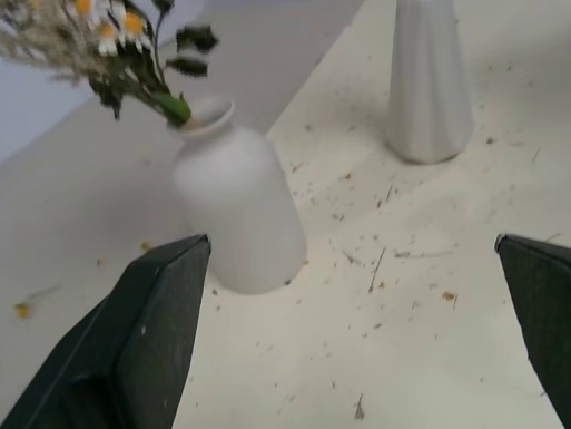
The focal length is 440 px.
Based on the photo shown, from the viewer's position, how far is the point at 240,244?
0.300 metres

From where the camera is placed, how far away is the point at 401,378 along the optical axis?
0.252 metres

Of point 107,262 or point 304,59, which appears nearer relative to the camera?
point 107,262

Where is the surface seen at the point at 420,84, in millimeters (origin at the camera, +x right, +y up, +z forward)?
(111, 107, 353)

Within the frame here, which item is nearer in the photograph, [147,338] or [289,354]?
[147,338]

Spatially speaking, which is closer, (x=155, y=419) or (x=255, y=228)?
(x=155, y=419)

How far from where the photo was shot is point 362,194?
0.380 metres

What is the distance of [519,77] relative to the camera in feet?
1.464

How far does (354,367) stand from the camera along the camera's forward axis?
0.266 metres

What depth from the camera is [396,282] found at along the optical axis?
11.92 inches

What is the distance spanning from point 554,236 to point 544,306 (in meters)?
0.253

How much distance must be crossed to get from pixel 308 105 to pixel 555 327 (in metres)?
0.463

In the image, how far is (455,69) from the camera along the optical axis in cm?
34.3

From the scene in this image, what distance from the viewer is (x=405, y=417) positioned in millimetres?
236

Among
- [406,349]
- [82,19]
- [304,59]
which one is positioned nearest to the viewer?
[82,19]

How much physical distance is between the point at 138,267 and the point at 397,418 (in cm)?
20.8

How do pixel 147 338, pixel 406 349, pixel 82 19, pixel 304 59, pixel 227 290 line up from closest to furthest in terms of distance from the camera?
pixel 147 338 → pixel 82 19 → pixel 406 349 → pixel 227 290 → pixel 304 59

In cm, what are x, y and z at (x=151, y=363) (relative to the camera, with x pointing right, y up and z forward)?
(-2.1, -2.4, 7.0)

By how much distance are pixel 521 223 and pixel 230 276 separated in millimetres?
216

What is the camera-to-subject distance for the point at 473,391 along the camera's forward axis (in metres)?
0.235

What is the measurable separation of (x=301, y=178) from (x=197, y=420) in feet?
0.755

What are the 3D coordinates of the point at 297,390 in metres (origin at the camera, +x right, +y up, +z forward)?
(0.008, -0.108, 0.265)

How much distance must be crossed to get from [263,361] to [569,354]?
233 mm
